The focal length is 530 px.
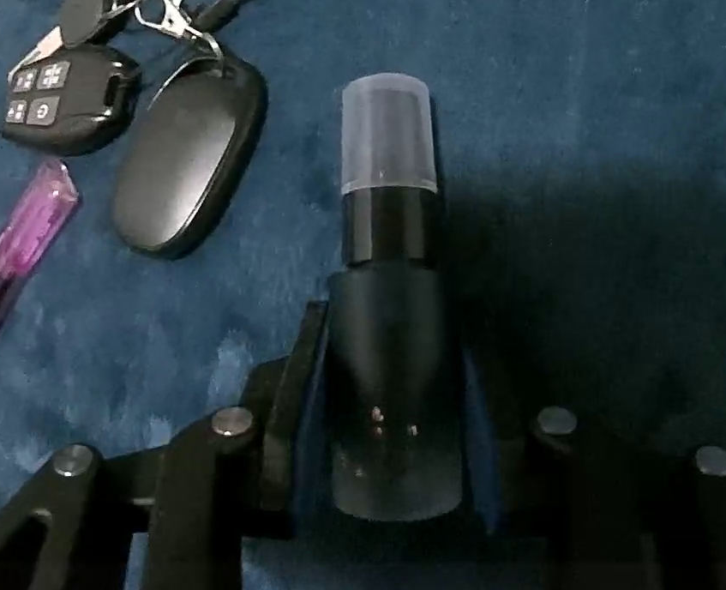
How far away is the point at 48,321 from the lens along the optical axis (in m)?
0.148

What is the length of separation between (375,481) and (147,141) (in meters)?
0.102

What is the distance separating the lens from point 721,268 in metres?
0.095

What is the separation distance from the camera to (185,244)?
0.128 m

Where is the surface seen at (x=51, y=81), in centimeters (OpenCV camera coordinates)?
(-10.3, -6.4, 14.0)

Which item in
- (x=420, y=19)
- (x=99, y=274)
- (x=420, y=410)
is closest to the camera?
(x=420, y=410)

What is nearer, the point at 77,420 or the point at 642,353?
the point at 642,353

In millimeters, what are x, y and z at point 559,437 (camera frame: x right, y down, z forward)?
(28, 22, 73)

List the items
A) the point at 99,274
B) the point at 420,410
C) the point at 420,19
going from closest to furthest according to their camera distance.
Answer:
the point at 420,410, the point at 420,19, the point at 99,274

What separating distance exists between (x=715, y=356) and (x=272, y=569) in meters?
0.119

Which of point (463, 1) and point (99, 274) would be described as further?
point (99, 274)

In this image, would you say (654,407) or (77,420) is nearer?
(654,407)

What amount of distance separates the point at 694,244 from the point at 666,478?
5.6cm

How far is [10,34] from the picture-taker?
6.38 inches

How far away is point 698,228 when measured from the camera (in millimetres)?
97

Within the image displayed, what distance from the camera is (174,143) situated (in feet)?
0.415

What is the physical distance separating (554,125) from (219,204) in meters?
0.082

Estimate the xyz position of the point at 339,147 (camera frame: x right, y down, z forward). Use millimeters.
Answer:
(-6, -34, 121)

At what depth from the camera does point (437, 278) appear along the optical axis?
0.102m

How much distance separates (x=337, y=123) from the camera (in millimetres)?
121

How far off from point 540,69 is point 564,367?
0.067m

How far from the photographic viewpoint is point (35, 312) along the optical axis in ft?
0.490
